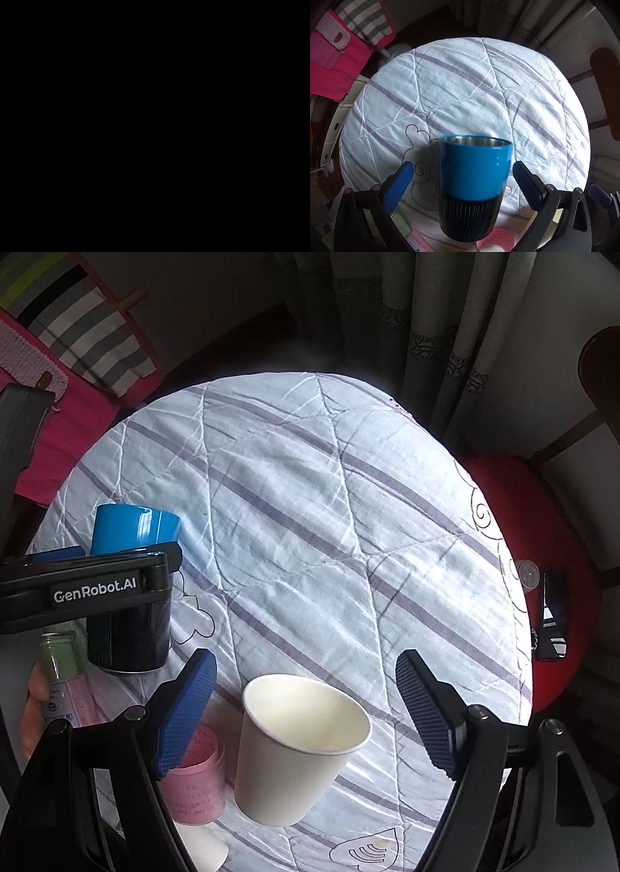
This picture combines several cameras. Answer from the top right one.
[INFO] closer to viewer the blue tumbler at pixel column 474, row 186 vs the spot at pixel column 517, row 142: The blue tumbler at pixel column 474, row 186.
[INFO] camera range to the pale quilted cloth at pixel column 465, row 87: 13.3 cm.
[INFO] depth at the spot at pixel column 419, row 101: 13.5 cm.
